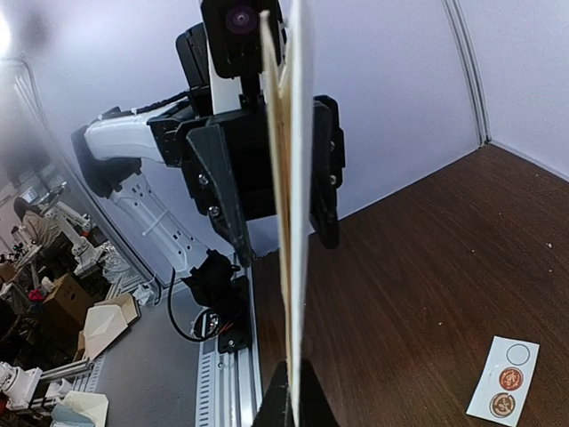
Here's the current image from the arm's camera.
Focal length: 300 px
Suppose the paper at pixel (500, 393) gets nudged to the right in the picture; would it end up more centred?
No

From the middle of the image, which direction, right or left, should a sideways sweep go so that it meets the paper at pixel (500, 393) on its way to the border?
Right

